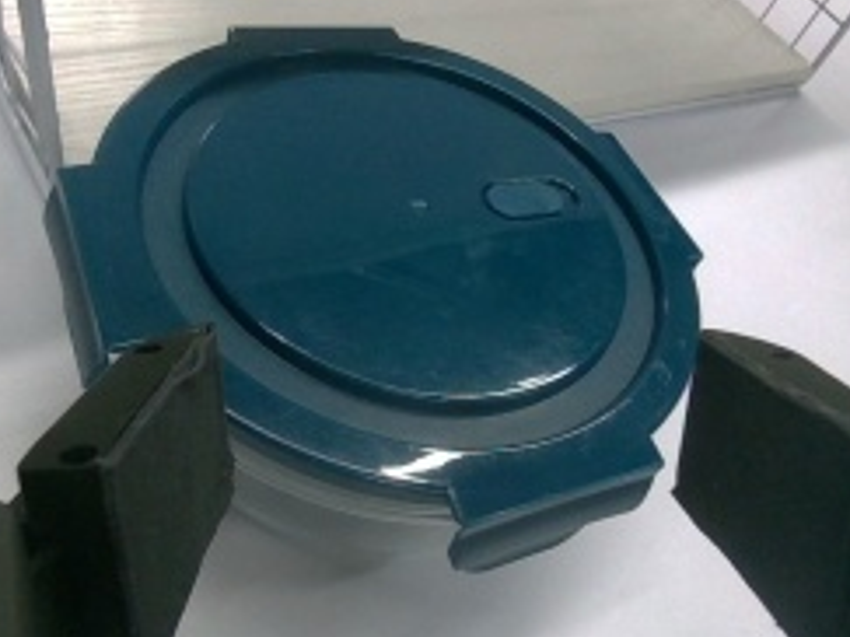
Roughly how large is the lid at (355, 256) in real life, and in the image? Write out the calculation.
Actual span: about 13.9 cm
Edge pixels: (107, 132), (667, 412)
Apparent span = sqrt((667 - 107)^2 + (412 - 132)^2) = 626 px
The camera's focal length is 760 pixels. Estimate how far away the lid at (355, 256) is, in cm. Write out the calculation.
Depth = focal length * actual span / apparent span = 760 * 13.9 / 626 = 16.9 cm
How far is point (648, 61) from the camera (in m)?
0.363
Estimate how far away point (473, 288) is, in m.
0.172
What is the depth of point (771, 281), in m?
0.318
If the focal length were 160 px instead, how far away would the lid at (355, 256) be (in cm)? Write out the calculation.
Depth = focal length * actual span / apparent span = 160 * 13.9 / 626 = 3.6 cm
